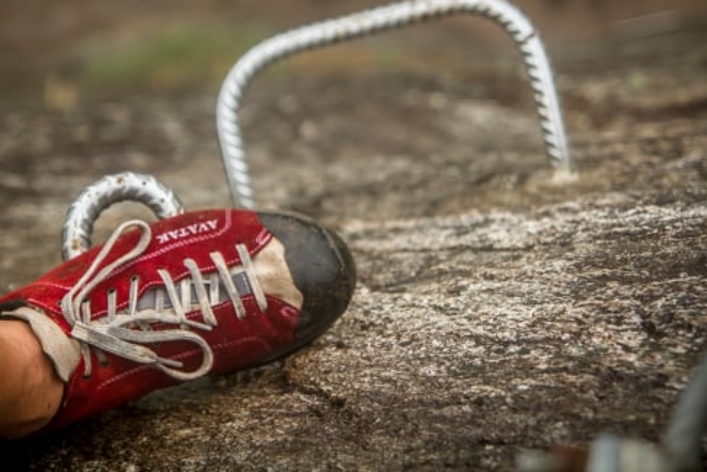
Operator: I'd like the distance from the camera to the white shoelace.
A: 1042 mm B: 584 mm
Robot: B
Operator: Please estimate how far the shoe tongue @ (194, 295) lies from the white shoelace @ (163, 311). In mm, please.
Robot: 22 mm
